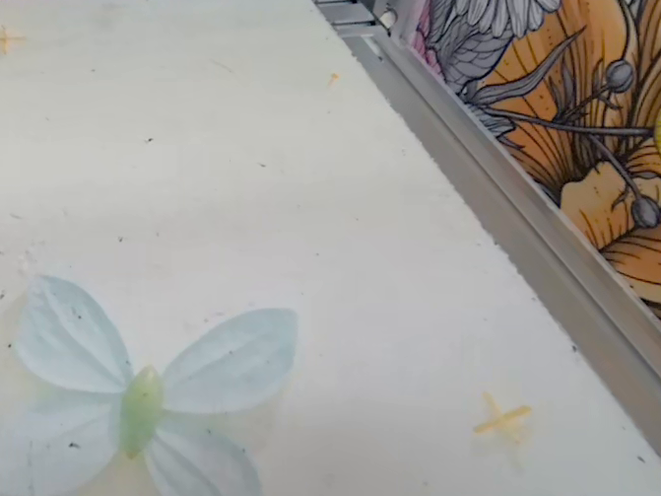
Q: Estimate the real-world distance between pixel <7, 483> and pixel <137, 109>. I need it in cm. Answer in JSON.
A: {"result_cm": 18.7}
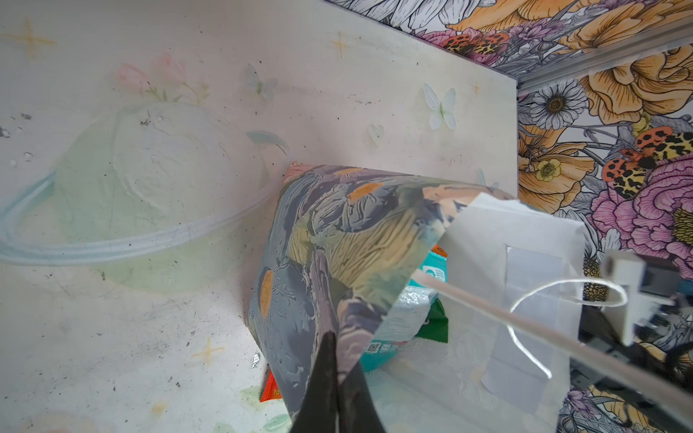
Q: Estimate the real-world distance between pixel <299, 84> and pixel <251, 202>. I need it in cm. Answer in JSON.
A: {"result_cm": 16.2}
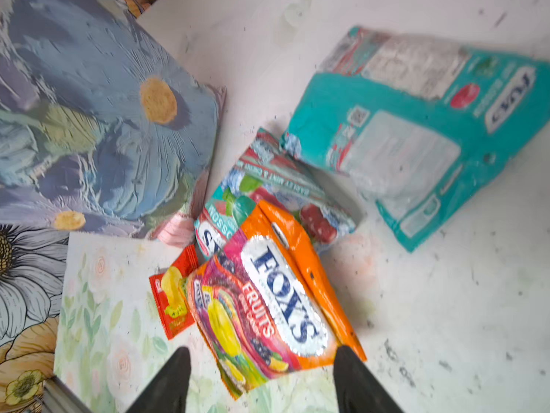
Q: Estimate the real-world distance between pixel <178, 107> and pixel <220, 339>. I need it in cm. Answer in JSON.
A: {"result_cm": 21.3}
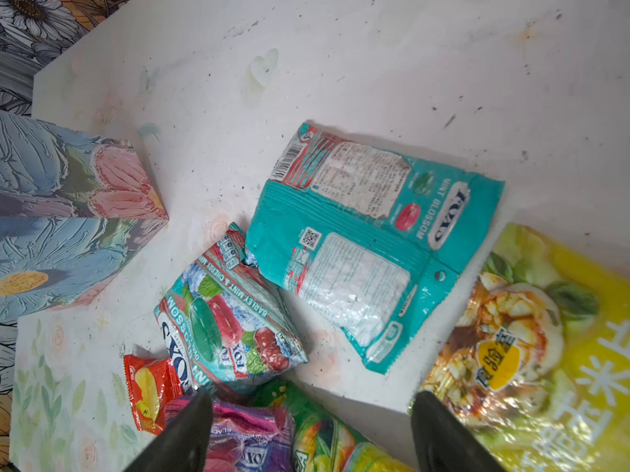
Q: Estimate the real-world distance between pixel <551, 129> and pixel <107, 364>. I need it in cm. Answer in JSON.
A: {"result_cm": 51.1}
